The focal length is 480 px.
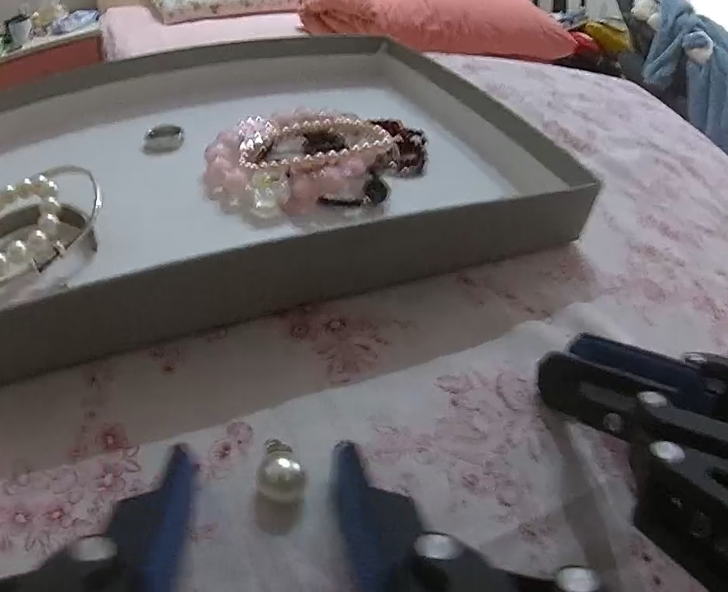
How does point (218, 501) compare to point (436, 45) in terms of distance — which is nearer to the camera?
point (218, 501)

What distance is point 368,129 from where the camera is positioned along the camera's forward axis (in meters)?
0.223

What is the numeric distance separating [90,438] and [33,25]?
6.727ft

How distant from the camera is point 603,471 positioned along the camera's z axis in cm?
13.8

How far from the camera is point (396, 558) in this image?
77 millimetres

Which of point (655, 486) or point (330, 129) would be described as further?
point (330, 129)

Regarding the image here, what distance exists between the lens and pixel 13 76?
1.313 metres

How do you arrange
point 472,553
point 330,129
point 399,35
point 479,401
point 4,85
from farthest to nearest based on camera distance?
point 4,85 → point 399,35 → point 330,129 → point 479,401 → point 472,553

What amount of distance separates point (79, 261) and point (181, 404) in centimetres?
8.0

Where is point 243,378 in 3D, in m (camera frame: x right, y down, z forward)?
(-0.036, 0.025, 0.142)

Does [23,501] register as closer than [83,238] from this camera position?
Yes

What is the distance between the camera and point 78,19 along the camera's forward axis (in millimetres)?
1413

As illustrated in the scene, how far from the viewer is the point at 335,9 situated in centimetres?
121.0

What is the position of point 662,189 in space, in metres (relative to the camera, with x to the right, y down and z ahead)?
(0.227, -0.083, 0.302)

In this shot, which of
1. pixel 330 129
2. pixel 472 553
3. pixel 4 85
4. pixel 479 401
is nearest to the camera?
pixel 472 553

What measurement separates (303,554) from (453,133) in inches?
9.76

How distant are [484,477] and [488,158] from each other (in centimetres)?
18.7

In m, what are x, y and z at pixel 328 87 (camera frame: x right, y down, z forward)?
(-0.019, -0.143, 0.307)

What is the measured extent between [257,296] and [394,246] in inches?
1.90

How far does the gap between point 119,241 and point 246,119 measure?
10.1 centimetres

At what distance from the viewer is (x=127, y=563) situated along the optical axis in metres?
0.066

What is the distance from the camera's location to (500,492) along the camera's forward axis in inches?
5.05

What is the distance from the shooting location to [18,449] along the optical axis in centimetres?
10.9
